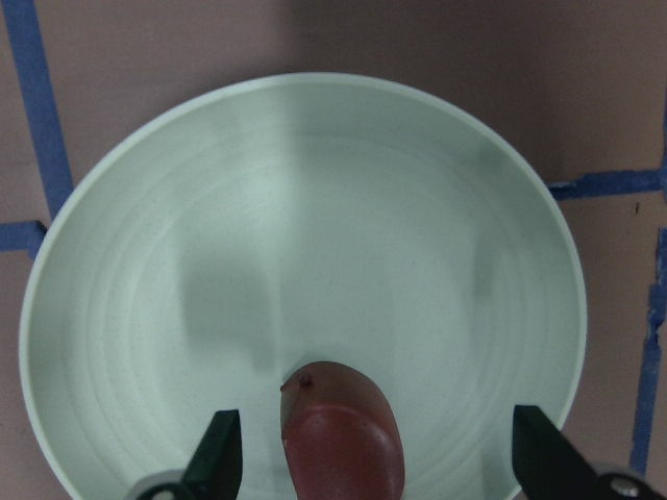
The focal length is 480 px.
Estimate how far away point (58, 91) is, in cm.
16.0
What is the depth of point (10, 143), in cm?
16.2
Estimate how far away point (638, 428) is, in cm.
23.3
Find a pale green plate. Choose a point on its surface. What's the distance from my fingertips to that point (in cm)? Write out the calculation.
Where the fingertips would meet: at (373, 425), depth ≈ 16.0 cm
Pale green plate: at (313, 209), depth ≈ 17.9 cm
Ahead = object depth - fingertip depth = 17.9 - 16.0 = 1.9 cm
Right of the fingertips ≈ -2.1 cm
Down from the fingertips ≈ -7.3 cm
Distance = √(ahead² + right² + down²) = √(1.9² + (-2.1)² + (-7.3)²) = 7.8 cm
